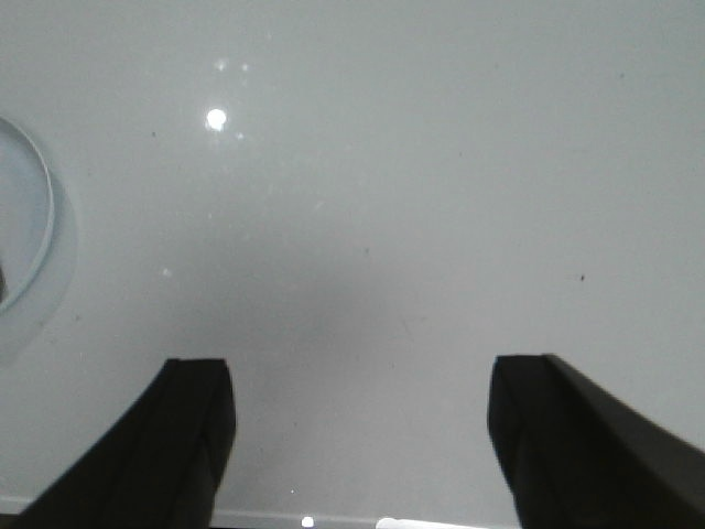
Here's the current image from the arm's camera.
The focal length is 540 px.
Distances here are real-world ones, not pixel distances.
The spot at pixel column 179, row 200 and the spot at pixel column 703, row 119 sit about 401 mm from each other.
The scene depth at the spot at pixel column 86, row 22 is 433 mm.
Along the camera's viewing axis, the spot at pixel column 18, row 77 is 417 mm out.
The distance between the lens and the spot at pixel column 647, row 106 is 423 mm.
Looking through the camera, the spot at pixel column 703, row 119 is about 420 mm away.
